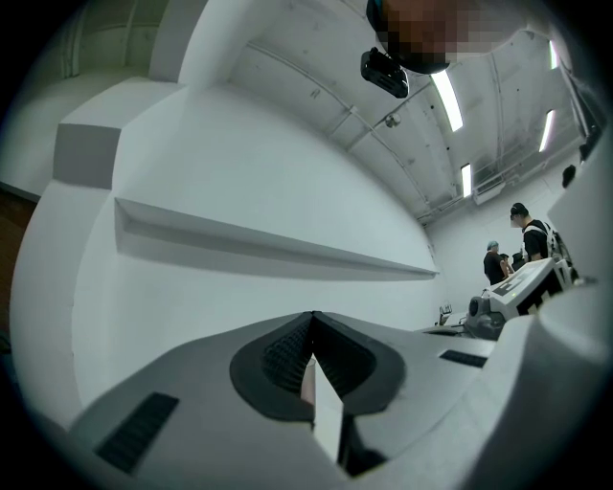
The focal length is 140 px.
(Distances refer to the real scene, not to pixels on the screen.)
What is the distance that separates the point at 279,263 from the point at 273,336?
675 millimetres

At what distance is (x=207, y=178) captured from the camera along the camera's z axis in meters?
0.490

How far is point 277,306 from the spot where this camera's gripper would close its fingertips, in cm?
59.6

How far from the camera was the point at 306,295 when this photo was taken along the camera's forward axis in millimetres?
743

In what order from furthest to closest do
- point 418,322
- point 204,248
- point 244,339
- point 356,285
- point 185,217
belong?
point 418,322 > point 356,285 > point 204,248 > point 185,217 > point 244,339

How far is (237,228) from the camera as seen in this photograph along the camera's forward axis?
520mm

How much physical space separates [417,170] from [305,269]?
116.95 inches

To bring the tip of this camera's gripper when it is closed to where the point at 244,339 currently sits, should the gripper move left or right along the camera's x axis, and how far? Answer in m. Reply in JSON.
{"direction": "left", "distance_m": 0.040}

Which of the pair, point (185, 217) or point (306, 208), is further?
point (306, 208)

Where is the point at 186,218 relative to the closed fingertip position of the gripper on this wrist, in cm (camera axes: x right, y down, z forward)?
(-44.7, -13.8, 31.6)

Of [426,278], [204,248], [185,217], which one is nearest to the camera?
[185,217]

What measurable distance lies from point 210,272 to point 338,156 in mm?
1624

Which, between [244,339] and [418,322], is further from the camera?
[418,322]

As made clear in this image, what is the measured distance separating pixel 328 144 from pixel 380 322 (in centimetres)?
183.7

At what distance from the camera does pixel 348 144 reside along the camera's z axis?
1709 mm

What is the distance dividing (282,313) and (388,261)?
3.363 feet

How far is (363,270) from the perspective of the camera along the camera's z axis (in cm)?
114.4

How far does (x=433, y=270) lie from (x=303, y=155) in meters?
3.372

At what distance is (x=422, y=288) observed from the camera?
203.5 cm

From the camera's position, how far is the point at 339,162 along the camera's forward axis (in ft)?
4.592

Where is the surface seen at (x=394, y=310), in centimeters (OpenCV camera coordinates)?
(84.1, 67.4, 122.2)

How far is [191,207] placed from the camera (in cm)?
41.8

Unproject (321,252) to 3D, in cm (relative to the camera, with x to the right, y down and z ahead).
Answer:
(7.5, 5.8, 83.4)

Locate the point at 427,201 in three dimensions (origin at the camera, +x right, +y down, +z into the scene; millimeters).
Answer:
(2669, -916, 2639)

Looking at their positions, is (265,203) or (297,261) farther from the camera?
(297,261)

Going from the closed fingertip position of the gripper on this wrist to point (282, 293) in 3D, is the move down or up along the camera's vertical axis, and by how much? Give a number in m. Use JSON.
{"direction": "down", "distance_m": 0.195}

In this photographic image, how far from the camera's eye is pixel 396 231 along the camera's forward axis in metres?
1.629
